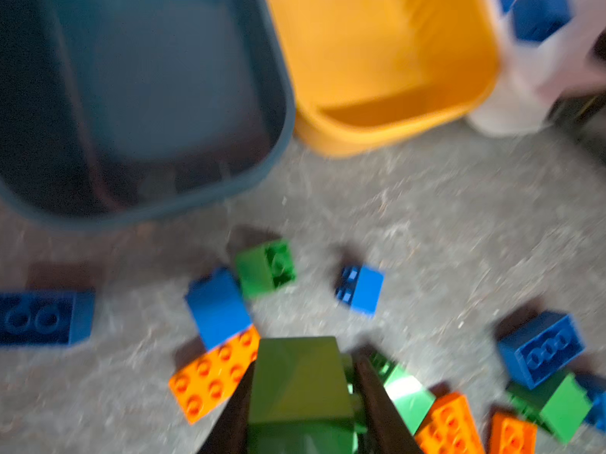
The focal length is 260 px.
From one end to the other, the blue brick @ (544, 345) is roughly 0.069 metres.
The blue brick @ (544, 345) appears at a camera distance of 0.221 metres.
